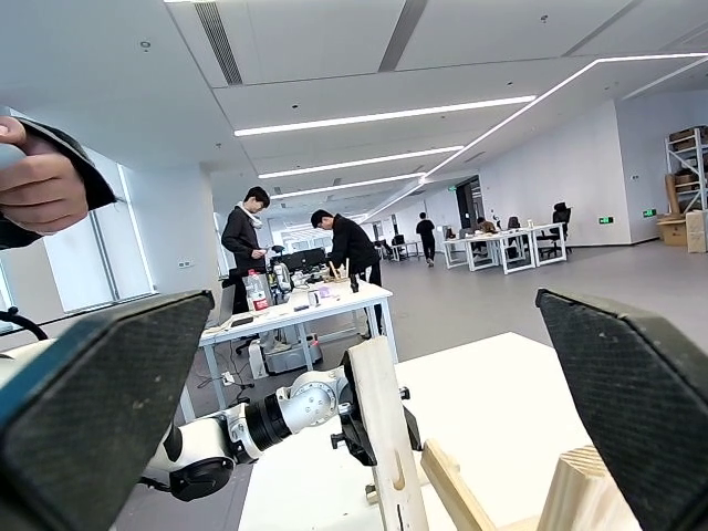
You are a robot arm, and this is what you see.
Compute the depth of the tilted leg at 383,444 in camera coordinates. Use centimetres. 27.9
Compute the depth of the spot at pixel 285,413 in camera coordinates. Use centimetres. 40.8
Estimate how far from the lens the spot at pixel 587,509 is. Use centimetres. 20.1
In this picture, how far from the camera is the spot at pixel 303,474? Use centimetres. 53.8
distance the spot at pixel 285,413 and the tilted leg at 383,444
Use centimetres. 17.3
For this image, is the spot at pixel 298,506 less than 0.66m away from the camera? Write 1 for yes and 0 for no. 1
